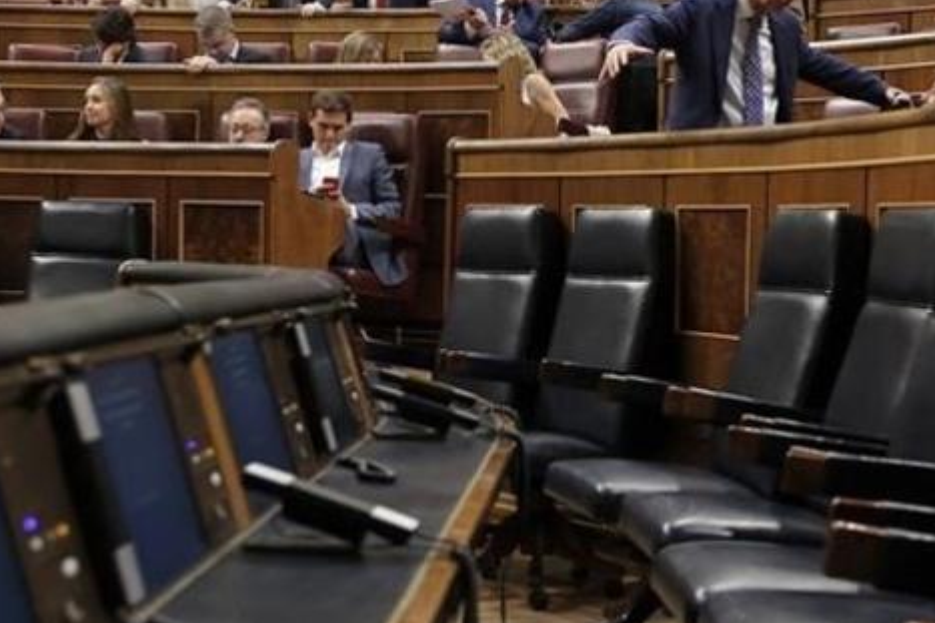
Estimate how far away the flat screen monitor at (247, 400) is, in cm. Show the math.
Edges: (234, 331), (268, 464)
True span parallel to the image plane ≈ 12.0 cm
Span in pixels = √((268 − 234)² + (464 − 331)²) = 137 px
Focal length ≈ 1900 px
Distance = focal length × true span ÷ span in pixels = 1900 × 12.0 ÷ 137 = 166.4 cm
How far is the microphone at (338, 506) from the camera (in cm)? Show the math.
Edges: (241, 473), (418, 537)
True span parallel to the image plane ≈ 13.2 cm
Span in pixels = √((418 − 241)² + (537 − 473)²) = 188 px
Distance = focal length × true span ÷ span in pixels = 1900 × 13.2 ÷ 188 = 133.4 cm
